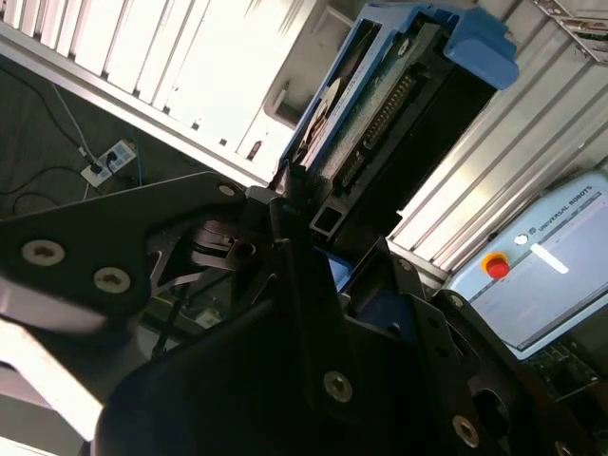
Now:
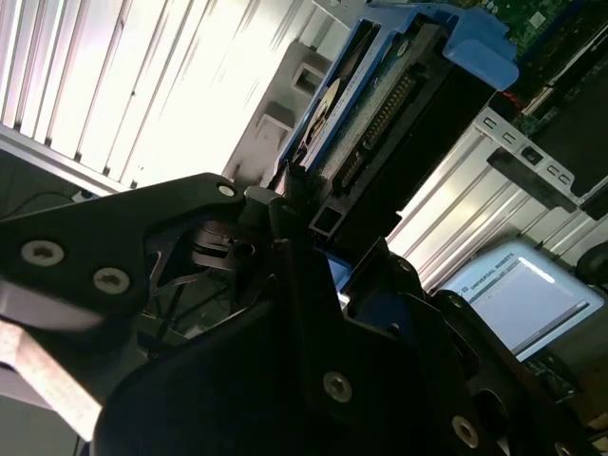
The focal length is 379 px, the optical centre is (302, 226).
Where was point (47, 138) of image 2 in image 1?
[71, 52]
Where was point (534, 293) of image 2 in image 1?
out of view
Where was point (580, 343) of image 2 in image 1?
[604, 328]
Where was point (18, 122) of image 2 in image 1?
[38, 32]
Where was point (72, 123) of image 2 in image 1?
[100, 32]
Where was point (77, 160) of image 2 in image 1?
[104, 77]
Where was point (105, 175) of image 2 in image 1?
[136, 96]
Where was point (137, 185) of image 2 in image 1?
[169, 113]
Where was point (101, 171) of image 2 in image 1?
[130, 92]
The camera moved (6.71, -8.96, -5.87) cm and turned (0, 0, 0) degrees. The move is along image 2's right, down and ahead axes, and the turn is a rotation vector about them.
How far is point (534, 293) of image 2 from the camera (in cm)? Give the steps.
In image 1: out of view, so can't triangulate
Depth ≈ 57.6 cm
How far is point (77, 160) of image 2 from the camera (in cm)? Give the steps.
In image 1: (104, 77)
Lens distortion: small
Without the rotation = (104, 77) rotated by (0, 0, 0) degrees = (104, 77)
Parallax in y = 77 − 160 = -83 px
Pixels from centre = 77 − 226 = -149 px
Depth = (focal length × move down − pixels from centre × move ahead) / parallax = (379 × (-8.96) − (-149) × (-5.87)) / (-83) = (-3395.84 − 874.63) / (-83) = -4270.47 / (-83) = 51.5 cm
